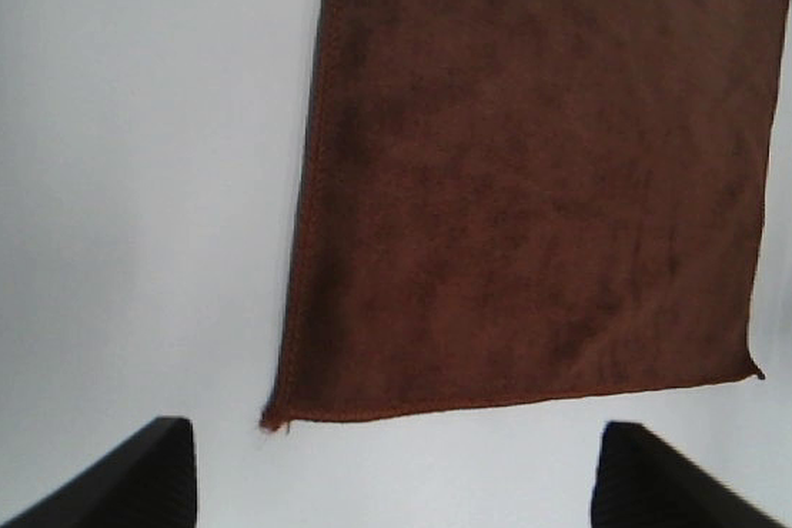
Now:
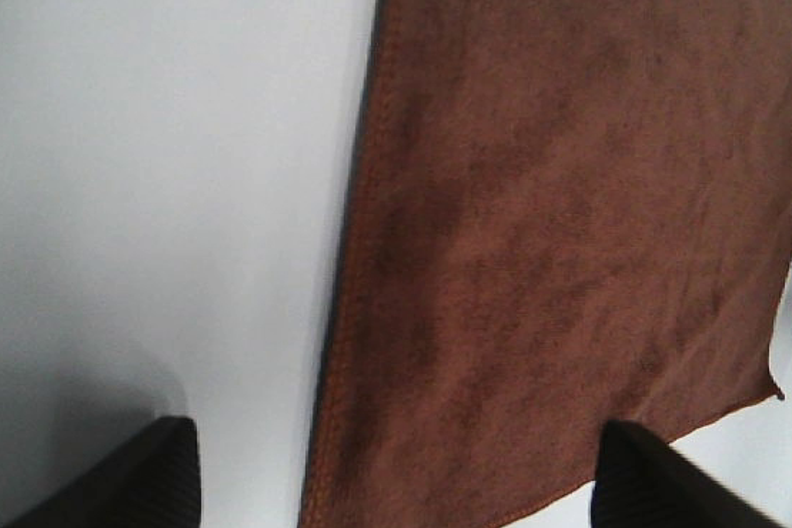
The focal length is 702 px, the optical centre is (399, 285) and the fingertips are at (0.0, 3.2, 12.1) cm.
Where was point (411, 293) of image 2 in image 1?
[367, 176]
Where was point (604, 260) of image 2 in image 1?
[546, 196]
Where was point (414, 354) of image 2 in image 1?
[372, 226]
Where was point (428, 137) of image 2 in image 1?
[373, 59]
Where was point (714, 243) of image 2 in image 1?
[663, 210]
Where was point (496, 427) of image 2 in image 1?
[452, 313]
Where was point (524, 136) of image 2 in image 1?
[456, 74]
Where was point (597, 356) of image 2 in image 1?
[549, 281]
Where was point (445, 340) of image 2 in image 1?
[399, 224]
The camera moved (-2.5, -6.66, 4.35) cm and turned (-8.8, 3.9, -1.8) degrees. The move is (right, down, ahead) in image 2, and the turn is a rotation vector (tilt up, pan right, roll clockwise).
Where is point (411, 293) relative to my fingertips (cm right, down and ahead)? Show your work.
Match in image 1: (367, 176)
Lens distortion: small
Corrected for the turn = (367, 176) rotated by (8.8, -3.9, 1.8) degrees = (322, 59)
Parallax in y = 59 - 293 = -234 px
Pixels from centre = 59 - 285 = -226 px
Depth = (focal length · move down - pixels from centre · move ahead) / parallax = (702 · (-6.66) - (-226) · 4.35) / (-234) = (-4675.32 - (-983.1)) / (-234) = -3692.22 / (-234) = 15.8 cm
Right of the camera = (x - centre x) · depth / focal length = (411 - 399) · 15.8 / 702 = 0.3 cm
Down from the camera = (y - centre y) · depth / focal length = (293 - 285) · 15.8 / 702 = 0.2 cm
Offset = (right, down, depth) - fingertips = (0.3, 0.2, 15.8) - (0.0, 3.2, 12.1) = (0.3, -3.0, 3.7) cm
Would closing now pinch that exact spot? no
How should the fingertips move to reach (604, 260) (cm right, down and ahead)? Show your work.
Match in image 1: (546, 196)
Lens distortion: small
Corrected for the turn = (546, 196) rotated by (8.8, -3.9, 1.8) degrees = (505, 89)
Parallax in y = 89 - 260 = -171 px
Pixels from centre = 89 - 285 = -196 px
Depth = (focal length · move down - pixels from centre · move ahead) / parallax = (702 · (-6.66) - (-196) · 4.35) / (-171) = (-4675.32 - (-852.6)) / (-171) = -3822.72 / (-171) = 22.4 cm
Right of the camera = (x - centre x) · depth / focal length = (604 - 399) · 22.4 / 702 = 6.5 cm
Down from the camera = (y - centre y) · depth / focal length = (260 - 285) · 22.4 / 702 = -0.8 cm
Offset = (right, down, depth) - fingertips = (6.5, -0.8, 22.4) - (0.0, 3.2, 12.1) = (6.5, -4.0, 10.3) cm
Would closing now pinch that exact spot? no
